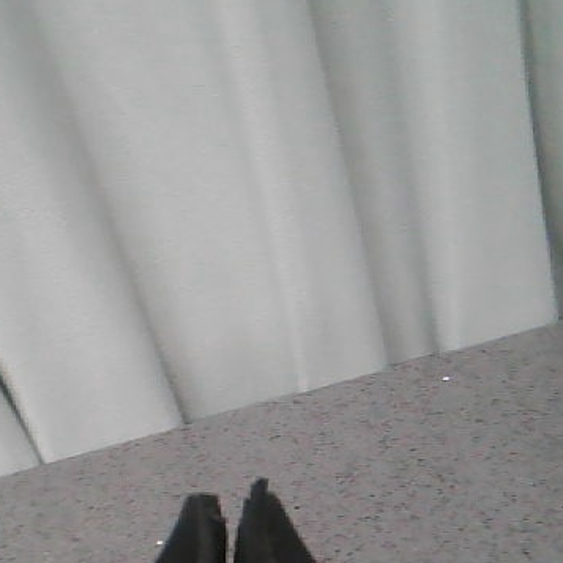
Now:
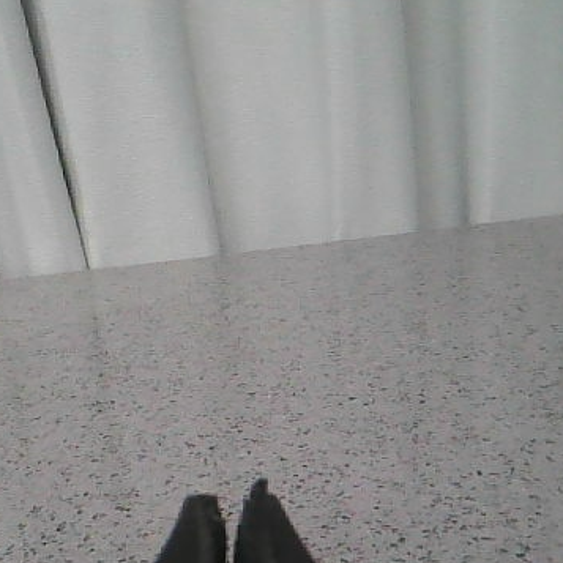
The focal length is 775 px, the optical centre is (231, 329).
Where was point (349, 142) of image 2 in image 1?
[305, 299]
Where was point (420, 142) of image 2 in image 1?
[379, 277]
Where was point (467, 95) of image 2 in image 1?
[426, 230]
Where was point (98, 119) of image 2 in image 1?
[25, 321]
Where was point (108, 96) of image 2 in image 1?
[32, 299]
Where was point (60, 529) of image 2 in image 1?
out of view
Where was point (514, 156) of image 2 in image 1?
[481, 283]
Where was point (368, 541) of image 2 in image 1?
out of view
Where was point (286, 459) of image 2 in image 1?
out of view
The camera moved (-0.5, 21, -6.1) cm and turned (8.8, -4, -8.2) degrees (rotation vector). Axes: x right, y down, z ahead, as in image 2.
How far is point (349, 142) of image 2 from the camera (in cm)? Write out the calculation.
Same point in image 1: (305, 299)
Lens distortion: small
Corrected for the turn = (305, 299) rotated by (-8.8, 4, 8.2) degrees = (356, 433)
Parallax in y = 433 - 142 = 291 px
Pixels from centre = 433 - 329 = 104 px
Depth = (focal length * move down - pixels from centre * move ahead) / parallax = (775 * 21 - 104 * (-6.1)) / 291 = (16275 - (-634.4)) / 291 = 16909.4 / 291 = 58.1 cm
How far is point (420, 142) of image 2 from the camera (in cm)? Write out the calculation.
Same point in image 1: (379, 277)
Lens distortion: small
Corrected for the turn = (379, 277) rotated by (-8.8, 4, 8.2) degrees = (434, 422)
Parallax in y = 422 - 142 = 280 px
Pixels from centre = 422 - 329 = 93 px
Depth = (focal length * move down - pixels from centre * move ahead) / parallax = (775 * 21 - 93 * (-6.1)) / 280 = (16275 - (-567.3)) / 280 = 16842.3 / 280 = 60.2 cm
